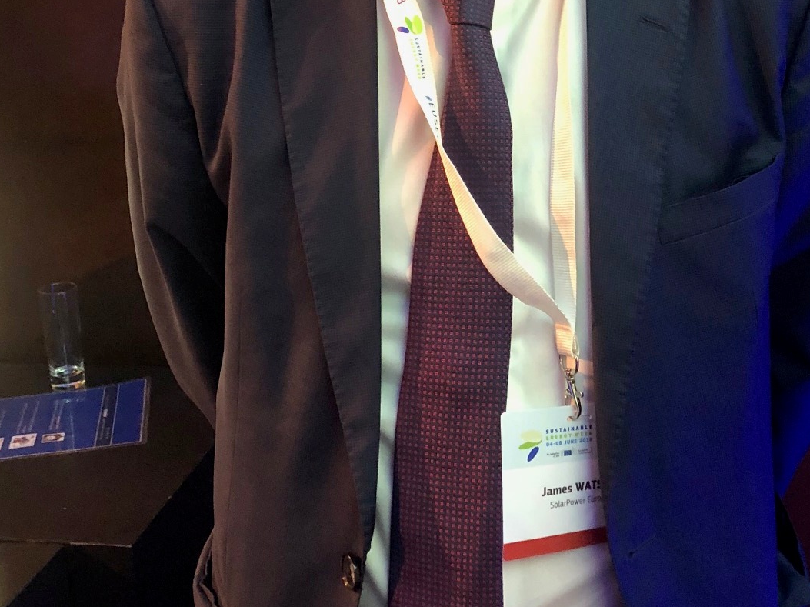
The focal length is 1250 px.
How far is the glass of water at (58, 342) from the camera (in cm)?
185.5
